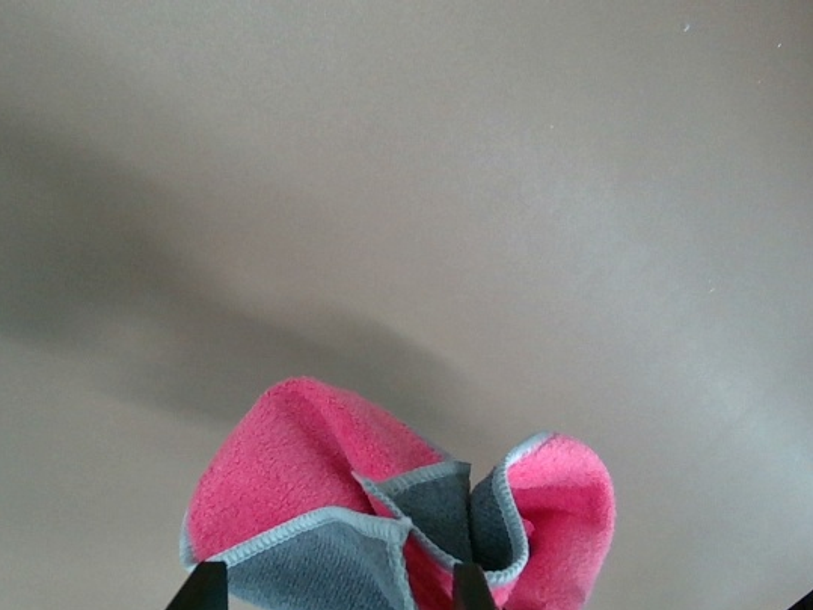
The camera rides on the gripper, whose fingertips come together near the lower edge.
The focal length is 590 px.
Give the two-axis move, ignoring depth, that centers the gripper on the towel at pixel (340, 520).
Adjust 0.1 centimeters to the left and 1.6 centimeters up.
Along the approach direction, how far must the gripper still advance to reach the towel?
That'd be 1.1 centimeters.
